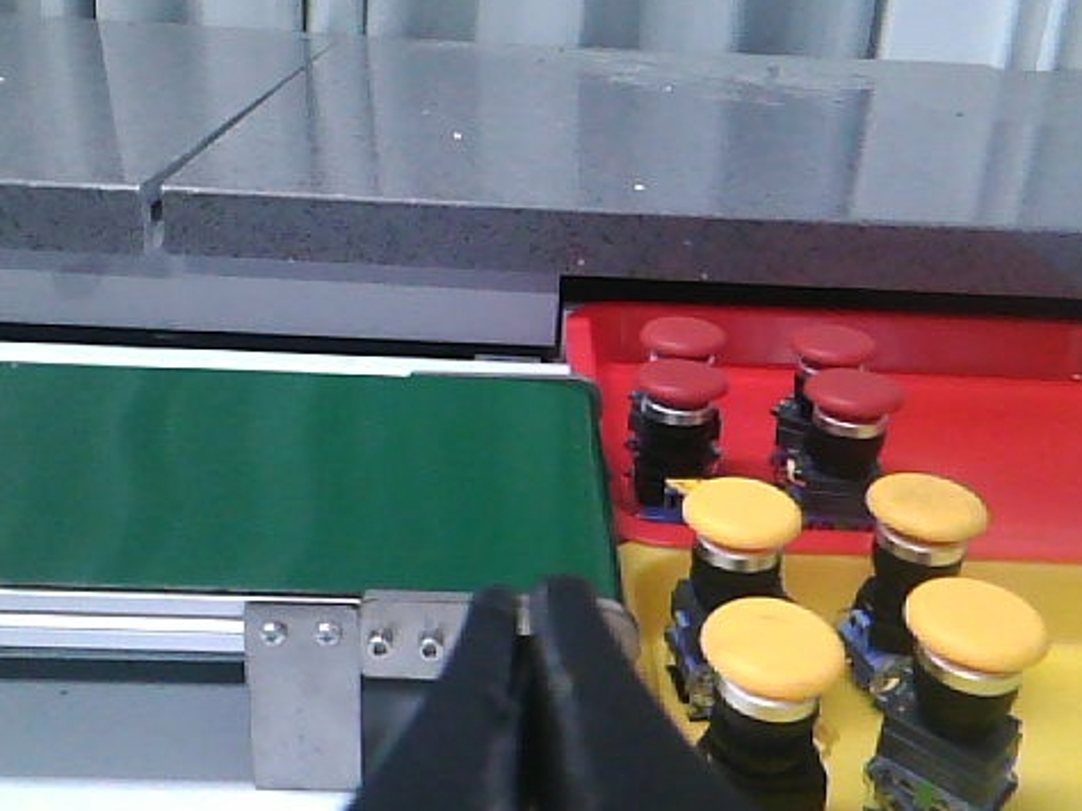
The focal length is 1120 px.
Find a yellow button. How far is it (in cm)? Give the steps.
Location: (770, 647)
Opposite edges: (710, 617), (834, 679)
Size in pixels = √((834 - 710)² + (679 - 617)²) = 139 px
Actual size ≈ 3.6 cm
Depth = focal length × actual size / size in pixels = 1120 × 3.6 / 139 = 29.0 cm
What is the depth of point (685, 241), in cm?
61.0
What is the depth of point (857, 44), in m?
1.174
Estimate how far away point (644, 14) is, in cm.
117.0
